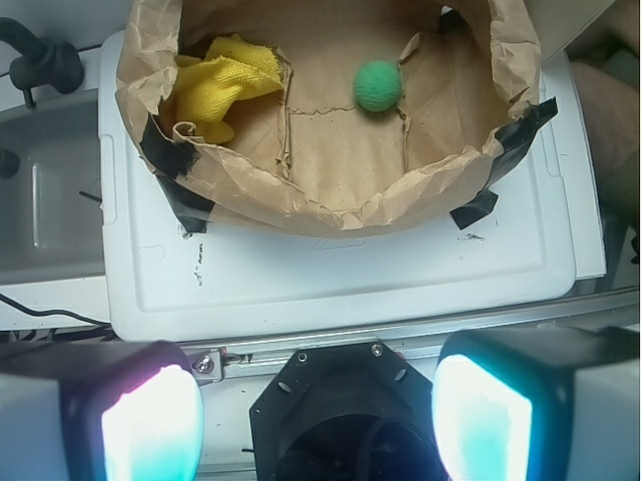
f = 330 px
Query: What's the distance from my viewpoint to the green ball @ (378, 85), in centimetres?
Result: approx. 27.9 cm
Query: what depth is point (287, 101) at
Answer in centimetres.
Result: approx. 30.3 cm
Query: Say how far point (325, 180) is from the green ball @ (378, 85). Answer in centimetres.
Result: approx. 9.3 cm
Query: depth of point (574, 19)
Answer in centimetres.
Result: approx. 23.4 cm
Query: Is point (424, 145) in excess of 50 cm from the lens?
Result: nope
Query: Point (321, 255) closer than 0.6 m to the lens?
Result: yep
